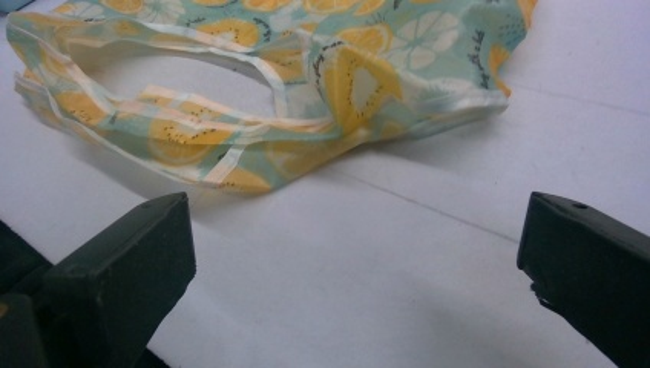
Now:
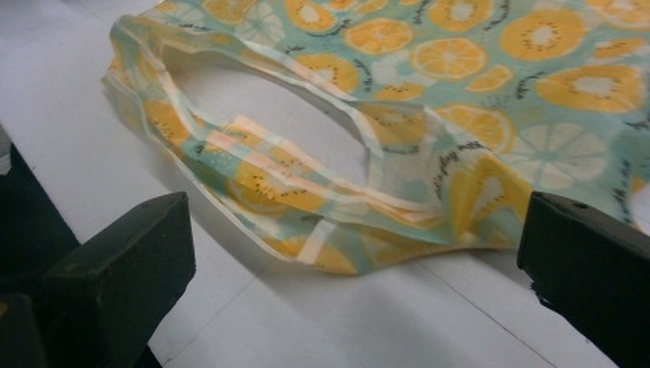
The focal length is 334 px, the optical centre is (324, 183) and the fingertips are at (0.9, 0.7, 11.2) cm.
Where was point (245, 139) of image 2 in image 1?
[155, 102]
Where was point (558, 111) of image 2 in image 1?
[423, 6]
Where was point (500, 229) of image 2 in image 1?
[391, 119]
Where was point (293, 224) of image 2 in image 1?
[211, 164]
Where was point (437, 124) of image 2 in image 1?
[308, 39]
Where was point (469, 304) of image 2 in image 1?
[376, 189]
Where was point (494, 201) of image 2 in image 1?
[375, 93]
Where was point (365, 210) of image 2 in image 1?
[266, 130]
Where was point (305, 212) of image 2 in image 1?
[215, 146]
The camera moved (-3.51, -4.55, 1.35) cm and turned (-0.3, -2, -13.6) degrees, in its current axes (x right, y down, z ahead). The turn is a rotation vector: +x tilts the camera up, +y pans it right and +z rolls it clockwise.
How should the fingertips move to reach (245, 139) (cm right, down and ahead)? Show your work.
Match in image 1: (155, 102)
Lens distortion: small
Corrected for the turn = (155, 102) rotated by (0.3, 2, 13.6) degrees = (193, 66)
Shift in y = 66 - 139 = -73 px
Pixels from centre = 66 - 183 = -117 px
Depth = (focal length × move down - pixels from centre × move ahead) / shift = (334 × (-4.55) - (-117) × 1.35) / (-73) = (-1519.7 - (-157.95)) / (-73) = -1361.75 / (-73) = 18.7 cm
Right of the camera = (x - centre x) × depth / focal length = (245 - 324) × 18.7 / 334 = -4.4 cm
Down from the camera = (y - centre y) × depth / focal length = (139 - 183) × 18.7 / 334 = -2.5 cm
From the fingertips = (right, down, depth) - fingertips = (-4.4, -2.5, 18.7) - (0.9, 0.7, 11.2) = (-5.3, -3.2, 7.5) cm
Between the fingers? no
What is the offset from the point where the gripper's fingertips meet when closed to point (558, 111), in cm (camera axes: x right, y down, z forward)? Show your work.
Match in image 1: (423, 6)
Lens distortion: small
Corrected for the turn = (423, 6) rotated by (0.3, 2, 13.6) degrees = (476, 32)
Shift in x = 476 - 558 = -82 px
Pixels from centre = 476 - 324 = 152 px
Depth = (focal length × move right - pixels from centre × move ahead) / shift = (334 × (-3.51) - 152 × 1.35) / (-82) = (-1172.34 - 205.2) / (-82) = -1377.54 / (-82) = 16.8 cm
Right of the camera ≈ 11.9 cm
Down from the camera ≈ -3.7 cm
From the fingertips = (right, down, depth) - fingertips = (11.9, -3.7, 16.8) - (0.9, 0.7, 11.2) = (11.0, -4.4, 5.6) cm
Between the fingers? no
